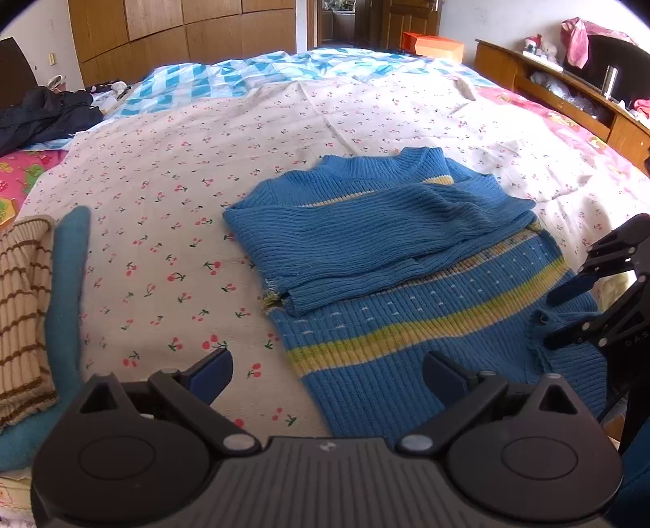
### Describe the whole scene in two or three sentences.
A bed covered with printed sheets fills most of a bedroom, and a partly folded blue knit garment lies on top of it. Black gripper parts show along the bottom and right, with folded fabrics on the left. Wooden cupboards and a cluttered wooden desk or shelf stand in the background.

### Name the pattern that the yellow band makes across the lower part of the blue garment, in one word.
Stripe

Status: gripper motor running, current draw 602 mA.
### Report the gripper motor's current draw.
602 mA

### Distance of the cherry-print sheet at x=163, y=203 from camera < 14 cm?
Nope

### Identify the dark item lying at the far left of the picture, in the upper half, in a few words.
A piece of black clothing

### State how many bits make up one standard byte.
Eight bits

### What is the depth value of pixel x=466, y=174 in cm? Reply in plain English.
The z-distance from the camera to pixel x=466, y=174 is 37.9 cm.

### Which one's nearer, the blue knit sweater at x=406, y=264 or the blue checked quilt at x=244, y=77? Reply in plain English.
Looking at the blue knit sweater at x=406, y=264 and the blue checked quilt at x=244, y=77, the camera sits closer to the blue knit sweater.

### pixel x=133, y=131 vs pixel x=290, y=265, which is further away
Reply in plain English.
Depth comparison of pixel x=133, y=131 and pixel x=290, y=265: the farther is pixel x=133, y=131.

